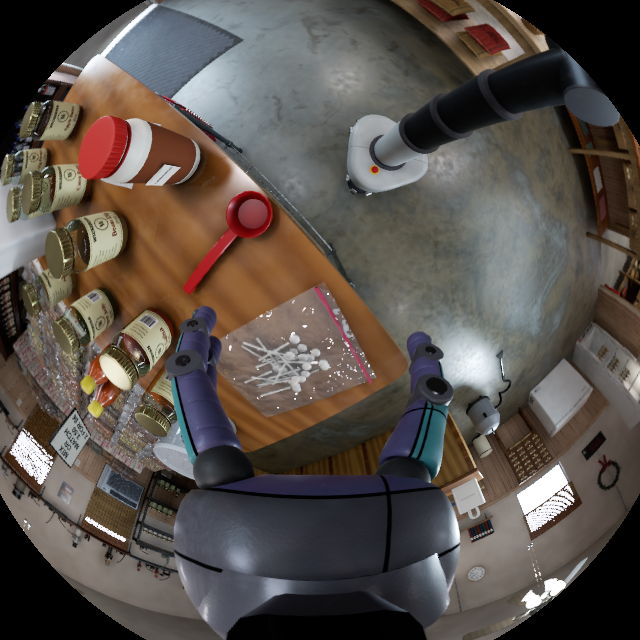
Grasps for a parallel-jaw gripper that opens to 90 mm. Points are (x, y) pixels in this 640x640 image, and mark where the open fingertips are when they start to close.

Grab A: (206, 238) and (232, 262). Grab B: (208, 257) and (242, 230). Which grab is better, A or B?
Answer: A

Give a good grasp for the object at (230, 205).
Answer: [[210, 237], [234, 255]]

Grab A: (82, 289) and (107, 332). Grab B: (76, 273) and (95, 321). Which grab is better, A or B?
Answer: A

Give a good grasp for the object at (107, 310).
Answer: [[83, 289], [107, 332]]

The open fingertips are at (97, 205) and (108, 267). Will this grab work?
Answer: Yes

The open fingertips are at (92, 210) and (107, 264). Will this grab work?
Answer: Yes

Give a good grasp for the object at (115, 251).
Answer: [[98, 207], [108, 264]]

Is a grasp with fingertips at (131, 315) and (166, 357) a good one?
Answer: Yes

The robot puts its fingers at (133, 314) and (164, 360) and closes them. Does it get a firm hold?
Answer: Yes

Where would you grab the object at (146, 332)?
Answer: [[135, 314], [167, 356]]

